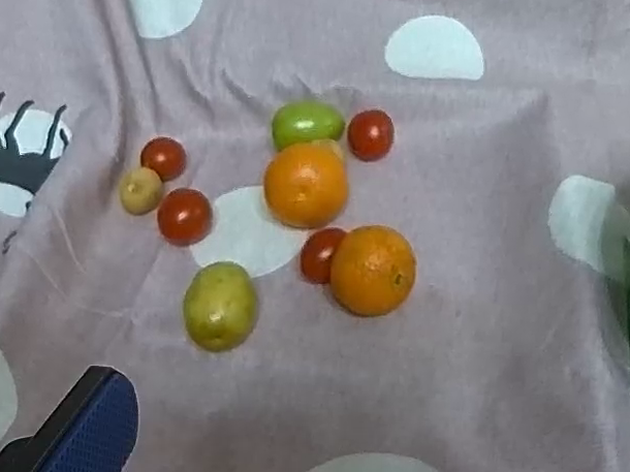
Q1. If the smaller orange at 375,271 were packed so it is in the same image column as the green fruit at 220,303, would that mean pushing it left? Return JSON.
A1. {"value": "yes"}

Q2. Want the green fruit at 220,303 farther from the image centre? Push it from which side, left or right? Return JSON.
A2. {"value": "right"}

